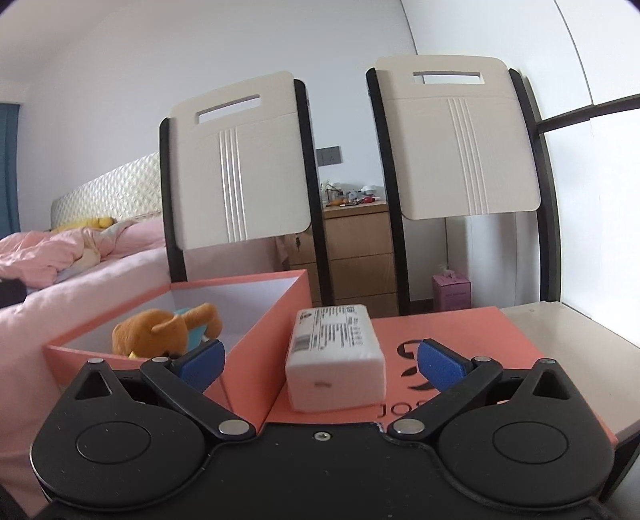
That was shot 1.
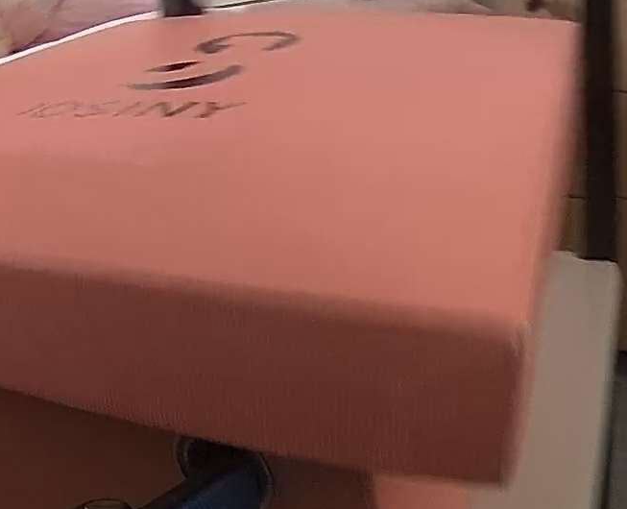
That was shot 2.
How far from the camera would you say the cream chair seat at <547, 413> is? 27.9 centimeters
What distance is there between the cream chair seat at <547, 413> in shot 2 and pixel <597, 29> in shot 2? 23.6 centimeters
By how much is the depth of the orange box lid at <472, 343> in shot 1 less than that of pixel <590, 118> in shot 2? 7.2 centimeters
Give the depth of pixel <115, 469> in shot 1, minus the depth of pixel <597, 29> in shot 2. -34.7 centimeters
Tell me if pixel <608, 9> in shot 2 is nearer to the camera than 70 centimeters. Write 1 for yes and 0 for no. 1
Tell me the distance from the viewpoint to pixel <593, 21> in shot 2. 38.2 centimeters
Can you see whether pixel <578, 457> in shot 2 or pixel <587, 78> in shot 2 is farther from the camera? Pixel <587, 78> in shot 2
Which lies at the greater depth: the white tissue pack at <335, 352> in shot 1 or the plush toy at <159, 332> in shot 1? The plush toy
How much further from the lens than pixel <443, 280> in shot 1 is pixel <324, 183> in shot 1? 19.5 centimeters
